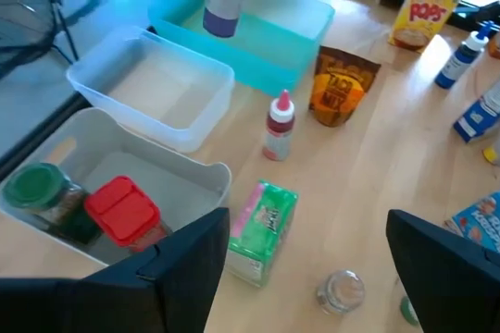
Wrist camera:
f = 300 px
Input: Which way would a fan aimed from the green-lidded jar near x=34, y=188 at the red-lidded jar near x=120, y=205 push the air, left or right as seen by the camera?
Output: Right
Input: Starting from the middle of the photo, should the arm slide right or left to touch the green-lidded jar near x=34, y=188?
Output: Left
